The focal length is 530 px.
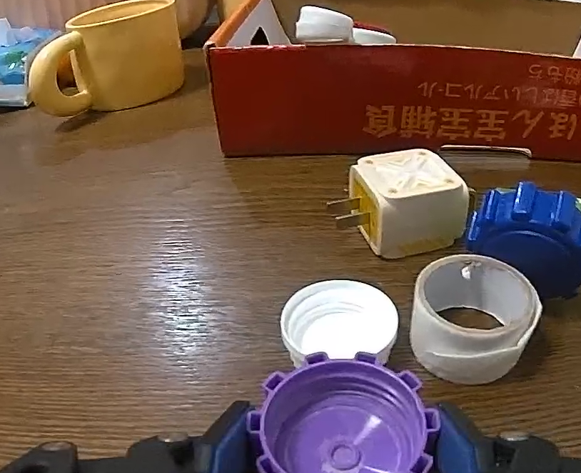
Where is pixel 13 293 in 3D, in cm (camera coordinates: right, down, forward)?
(-13.5, 2.5, 23.4)

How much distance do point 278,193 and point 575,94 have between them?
7.17 inches

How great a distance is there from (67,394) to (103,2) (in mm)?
467

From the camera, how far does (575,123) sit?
0.933 ft

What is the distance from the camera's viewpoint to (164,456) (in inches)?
3.76

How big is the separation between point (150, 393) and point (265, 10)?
0.358 meters

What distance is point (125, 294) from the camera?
227 mm

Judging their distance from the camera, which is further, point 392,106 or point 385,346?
point 392,106

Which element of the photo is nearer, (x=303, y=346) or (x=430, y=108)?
(x=303, y=346)

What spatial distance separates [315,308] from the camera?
0.618 ft

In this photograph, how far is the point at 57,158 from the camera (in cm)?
35.2

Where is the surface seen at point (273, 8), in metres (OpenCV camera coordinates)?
(-0.019, -0.213, 0.468)

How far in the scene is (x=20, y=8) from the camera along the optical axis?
1.654ft

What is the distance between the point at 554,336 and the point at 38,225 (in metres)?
0.268

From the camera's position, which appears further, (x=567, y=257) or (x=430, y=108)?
(x=430, y=108)

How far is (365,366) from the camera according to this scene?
0.149m

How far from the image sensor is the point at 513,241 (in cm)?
18.0

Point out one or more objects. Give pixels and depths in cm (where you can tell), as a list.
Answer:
- red cardboard box [462, 121]: 29.3 cm
- purple toothed cap [345, 446]: 14.1 cm
- white ring [475, 329]
- white cap [339, 317]: 18.4 cm
- cream plug adapter [405, 209]: 22.0 cm
- blue toothed cap [533, 238]: 17.5 cm
